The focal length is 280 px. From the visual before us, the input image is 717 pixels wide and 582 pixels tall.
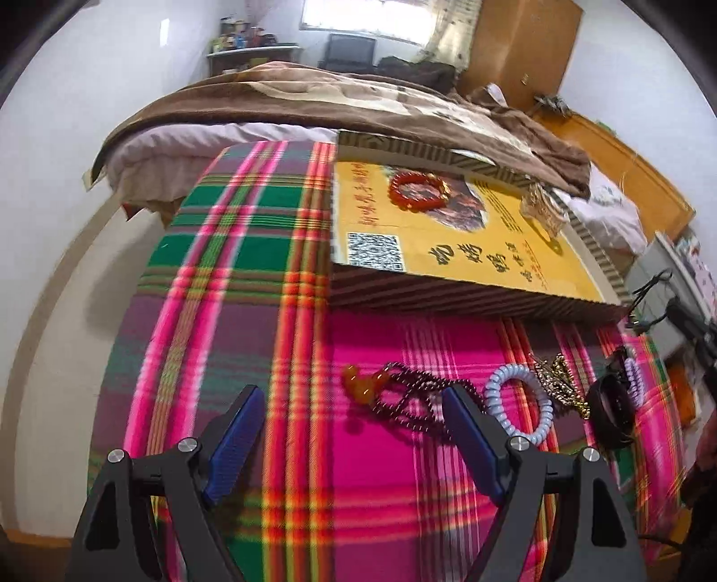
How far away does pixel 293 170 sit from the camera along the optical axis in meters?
0.255

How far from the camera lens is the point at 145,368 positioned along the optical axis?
116 millimetres

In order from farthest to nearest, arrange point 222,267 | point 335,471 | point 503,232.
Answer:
point 503,232
point 222,267
point 335,471

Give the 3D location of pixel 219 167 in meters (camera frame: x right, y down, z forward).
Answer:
(-0.150, -0.161, 0.246)

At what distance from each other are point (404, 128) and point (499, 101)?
1.536 m

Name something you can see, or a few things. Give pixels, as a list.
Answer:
- dark bead string (417, 399)

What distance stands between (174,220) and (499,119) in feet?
5.778

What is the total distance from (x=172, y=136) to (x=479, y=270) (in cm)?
58.4

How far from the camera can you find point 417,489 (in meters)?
0.108

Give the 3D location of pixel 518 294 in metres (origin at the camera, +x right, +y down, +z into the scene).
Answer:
(0.103, -0.012, 0.152)

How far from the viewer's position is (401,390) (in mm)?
137

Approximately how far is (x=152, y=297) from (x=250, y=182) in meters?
0.150

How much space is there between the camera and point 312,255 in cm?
18.4

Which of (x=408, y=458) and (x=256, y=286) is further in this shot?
(x=256, y=286)

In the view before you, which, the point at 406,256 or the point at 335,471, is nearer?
the point at 335,471

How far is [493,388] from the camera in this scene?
0.452ft

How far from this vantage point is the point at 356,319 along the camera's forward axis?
158 mm

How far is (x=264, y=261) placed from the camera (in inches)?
6.84
